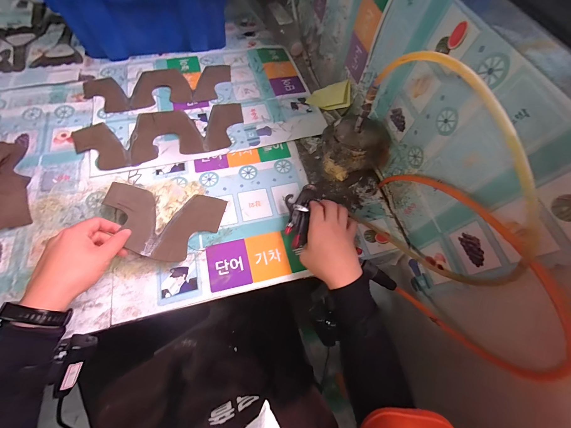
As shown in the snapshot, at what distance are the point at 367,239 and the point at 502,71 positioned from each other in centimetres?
30.6

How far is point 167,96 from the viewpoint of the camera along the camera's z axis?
2.058ft

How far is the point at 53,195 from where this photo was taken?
0.488m

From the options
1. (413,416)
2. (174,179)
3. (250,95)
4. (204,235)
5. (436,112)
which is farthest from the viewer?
(250,95)

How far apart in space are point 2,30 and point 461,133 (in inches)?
47.20

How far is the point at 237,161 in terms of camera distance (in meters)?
0.551

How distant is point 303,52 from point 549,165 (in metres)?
0.669

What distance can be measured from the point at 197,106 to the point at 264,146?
206 millimetres

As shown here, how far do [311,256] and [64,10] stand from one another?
0.791 metres

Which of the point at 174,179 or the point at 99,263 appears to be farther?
the point at 174,179

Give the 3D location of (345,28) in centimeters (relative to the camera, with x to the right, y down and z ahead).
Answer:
(13.8, -42.8, 58.0)

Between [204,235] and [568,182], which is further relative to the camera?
[204,235]

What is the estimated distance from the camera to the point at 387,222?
1.674 ft

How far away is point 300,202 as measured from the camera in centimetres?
48.6

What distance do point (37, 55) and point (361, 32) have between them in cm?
83.5

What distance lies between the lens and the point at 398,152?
1.591 feet

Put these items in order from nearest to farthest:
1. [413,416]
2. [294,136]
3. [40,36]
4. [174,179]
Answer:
1. [413,416]
2. [174,179]
3. [294,136]
4. [40,36]

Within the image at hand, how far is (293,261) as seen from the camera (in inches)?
17.91

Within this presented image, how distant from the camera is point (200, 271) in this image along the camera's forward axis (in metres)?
0.432

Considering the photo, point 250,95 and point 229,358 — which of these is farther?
point 250,95

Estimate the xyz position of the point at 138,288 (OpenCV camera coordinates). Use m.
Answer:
(-0.244, 0.123, 0.417)

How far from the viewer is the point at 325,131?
484mm

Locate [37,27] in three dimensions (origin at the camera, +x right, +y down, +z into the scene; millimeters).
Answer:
(-722, -544, 732)
